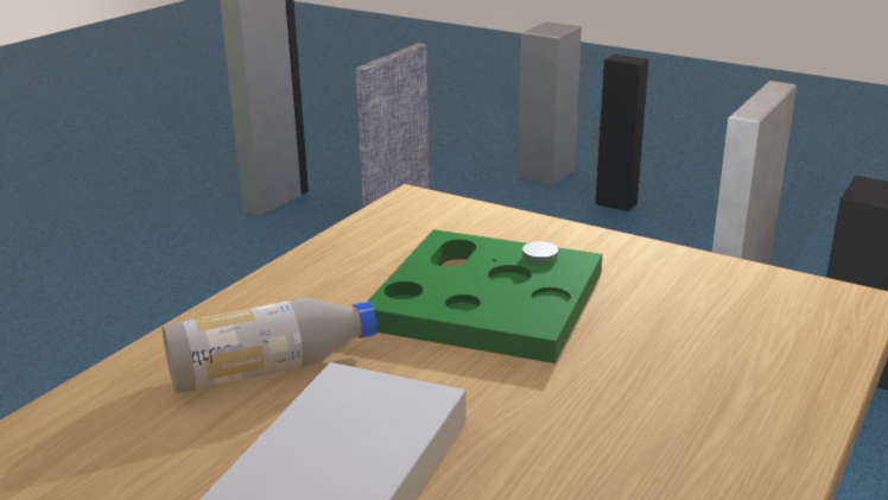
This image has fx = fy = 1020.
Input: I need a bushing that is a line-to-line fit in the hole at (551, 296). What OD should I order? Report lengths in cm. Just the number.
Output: 3.6
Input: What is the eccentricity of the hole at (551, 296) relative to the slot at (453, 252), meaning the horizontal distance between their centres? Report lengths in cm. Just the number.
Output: 12.9
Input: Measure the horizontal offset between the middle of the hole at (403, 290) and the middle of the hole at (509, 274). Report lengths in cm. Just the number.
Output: 10.4
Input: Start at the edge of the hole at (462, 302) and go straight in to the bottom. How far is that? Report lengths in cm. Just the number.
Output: 0.8
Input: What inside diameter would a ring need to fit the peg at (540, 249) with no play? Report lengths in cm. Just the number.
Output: 3.4
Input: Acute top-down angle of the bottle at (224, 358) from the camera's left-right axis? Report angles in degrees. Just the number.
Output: 22
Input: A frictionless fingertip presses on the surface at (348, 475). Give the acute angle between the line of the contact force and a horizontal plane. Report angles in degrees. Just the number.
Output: 90
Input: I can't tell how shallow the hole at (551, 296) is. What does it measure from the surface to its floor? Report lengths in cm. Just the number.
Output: 0.5
